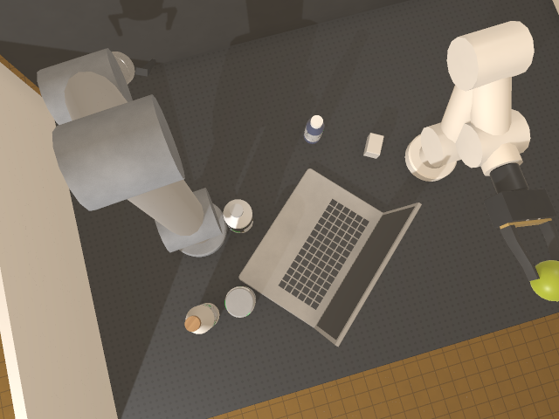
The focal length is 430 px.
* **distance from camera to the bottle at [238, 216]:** 95 centimetres
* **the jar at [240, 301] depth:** 95 centimetres
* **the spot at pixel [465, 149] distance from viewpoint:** 93 centimetres
